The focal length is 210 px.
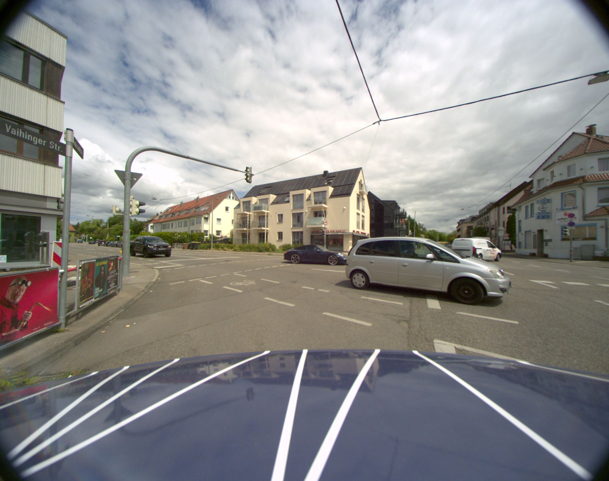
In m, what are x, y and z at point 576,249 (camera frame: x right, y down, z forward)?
(26.13, 0.62, 20.61)

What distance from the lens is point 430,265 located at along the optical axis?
5.31 meters

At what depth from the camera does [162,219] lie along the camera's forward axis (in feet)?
218

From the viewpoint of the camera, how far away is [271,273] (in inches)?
407

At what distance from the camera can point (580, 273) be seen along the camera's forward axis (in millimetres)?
10905

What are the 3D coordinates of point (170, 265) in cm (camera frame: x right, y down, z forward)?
(-825, 139, 1303)

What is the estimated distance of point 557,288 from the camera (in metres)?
7.05

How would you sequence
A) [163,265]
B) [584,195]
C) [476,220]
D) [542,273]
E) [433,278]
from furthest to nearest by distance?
[476,220] > [584,195] > [163,265] > [542,273] > [433,278]

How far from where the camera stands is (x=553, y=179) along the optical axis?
23.2 m

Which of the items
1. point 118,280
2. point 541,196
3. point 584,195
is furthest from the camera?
point 541,196

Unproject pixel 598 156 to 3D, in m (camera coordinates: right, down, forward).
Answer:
(27.73, -8.21, 20.25)

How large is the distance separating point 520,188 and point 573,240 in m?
27.5

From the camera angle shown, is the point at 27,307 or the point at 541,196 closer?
the point at 27,307

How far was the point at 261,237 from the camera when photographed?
3585cm

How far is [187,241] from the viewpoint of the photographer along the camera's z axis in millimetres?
42254

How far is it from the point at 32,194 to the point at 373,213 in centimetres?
4307

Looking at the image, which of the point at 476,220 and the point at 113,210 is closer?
the point at 113,210

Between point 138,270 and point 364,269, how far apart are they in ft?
36.5

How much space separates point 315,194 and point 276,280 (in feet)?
77.5

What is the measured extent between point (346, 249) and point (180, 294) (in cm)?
528

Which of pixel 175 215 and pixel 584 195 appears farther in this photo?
pixel 175 215

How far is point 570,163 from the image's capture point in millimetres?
21728

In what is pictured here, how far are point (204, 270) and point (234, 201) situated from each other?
4393cm
